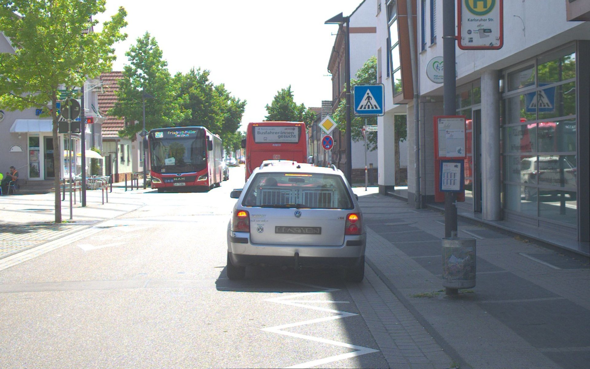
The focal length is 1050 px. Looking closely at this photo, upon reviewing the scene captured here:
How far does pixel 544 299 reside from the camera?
11016 mm

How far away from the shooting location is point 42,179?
1991 inches

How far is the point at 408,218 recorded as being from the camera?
2580cm

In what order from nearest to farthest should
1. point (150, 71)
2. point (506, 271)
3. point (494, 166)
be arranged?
point (506, 271) < point (494, 166) < point (150, 71)

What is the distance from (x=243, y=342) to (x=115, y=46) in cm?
1922

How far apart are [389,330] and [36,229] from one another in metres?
15.8

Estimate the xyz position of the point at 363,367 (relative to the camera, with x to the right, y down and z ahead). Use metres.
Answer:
(0.52, 1.35, 7.67)

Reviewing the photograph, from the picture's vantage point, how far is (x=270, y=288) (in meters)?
12.4

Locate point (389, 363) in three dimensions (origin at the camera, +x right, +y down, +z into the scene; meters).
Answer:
(0.73, 1.37, 7.96)

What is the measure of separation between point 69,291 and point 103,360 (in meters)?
4.49

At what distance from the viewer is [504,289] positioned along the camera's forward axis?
12050 mm

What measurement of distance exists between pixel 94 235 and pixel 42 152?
98.4 ft

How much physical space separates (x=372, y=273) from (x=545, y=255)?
11.2 feet

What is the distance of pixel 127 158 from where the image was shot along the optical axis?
7057 cm

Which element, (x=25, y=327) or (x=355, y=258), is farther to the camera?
(x=355, y=258)

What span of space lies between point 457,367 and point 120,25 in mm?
20110

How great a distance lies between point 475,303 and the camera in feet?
36.0

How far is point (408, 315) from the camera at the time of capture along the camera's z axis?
408 inches

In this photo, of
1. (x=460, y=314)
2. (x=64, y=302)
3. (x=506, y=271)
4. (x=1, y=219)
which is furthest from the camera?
(x=1, y=219)

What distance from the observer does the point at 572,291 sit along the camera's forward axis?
461 inches

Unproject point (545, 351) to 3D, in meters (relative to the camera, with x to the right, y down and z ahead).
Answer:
(1.99, 1.34, 8.30)

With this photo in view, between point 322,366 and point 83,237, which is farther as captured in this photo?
point 83,237

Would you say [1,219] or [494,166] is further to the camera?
[1,219]
